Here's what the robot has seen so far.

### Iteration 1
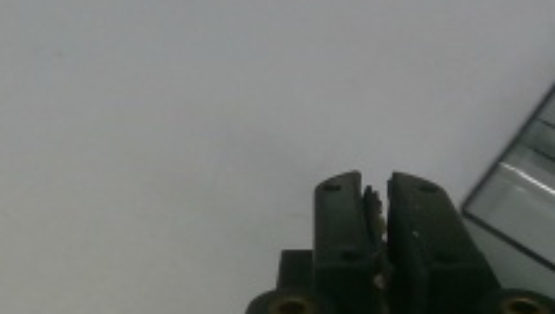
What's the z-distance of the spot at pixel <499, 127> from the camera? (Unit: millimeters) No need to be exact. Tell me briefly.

Estimated at 225 millimetres.


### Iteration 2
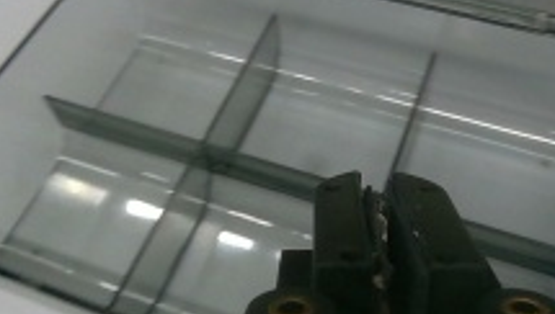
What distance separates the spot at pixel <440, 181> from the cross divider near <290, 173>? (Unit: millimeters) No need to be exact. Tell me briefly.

approx 53 millimetres

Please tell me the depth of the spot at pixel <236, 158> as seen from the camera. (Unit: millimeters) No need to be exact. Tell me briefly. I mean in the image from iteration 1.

Looks like 228 millimetres.

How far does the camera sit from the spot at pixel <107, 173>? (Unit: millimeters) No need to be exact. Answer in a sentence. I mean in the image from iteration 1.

I'd estimate 229 millimetres.

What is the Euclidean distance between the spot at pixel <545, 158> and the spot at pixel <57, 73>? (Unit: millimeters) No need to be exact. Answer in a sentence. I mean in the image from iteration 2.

It comes to 171 millimetres.

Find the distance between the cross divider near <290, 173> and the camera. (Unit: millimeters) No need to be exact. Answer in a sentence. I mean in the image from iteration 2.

I'd estimate 182 millimetres.

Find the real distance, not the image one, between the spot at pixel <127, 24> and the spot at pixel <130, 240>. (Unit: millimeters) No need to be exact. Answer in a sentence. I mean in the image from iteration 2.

My estimate is 88 millimetres.

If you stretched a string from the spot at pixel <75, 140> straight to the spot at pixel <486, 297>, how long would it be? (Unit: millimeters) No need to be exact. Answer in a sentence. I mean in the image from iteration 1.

It comes to 204 millimetres.

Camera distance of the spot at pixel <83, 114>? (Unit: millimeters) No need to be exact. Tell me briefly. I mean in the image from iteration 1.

Depth: 248 millimetres.

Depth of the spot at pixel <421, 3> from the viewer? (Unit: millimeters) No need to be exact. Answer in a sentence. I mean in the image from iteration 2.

Its depth is about 184 millimetres.

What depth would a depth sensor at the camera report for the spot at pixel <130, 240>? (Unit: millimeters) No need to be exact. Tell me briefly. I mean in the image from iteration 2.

Maybe 192 millimetres.

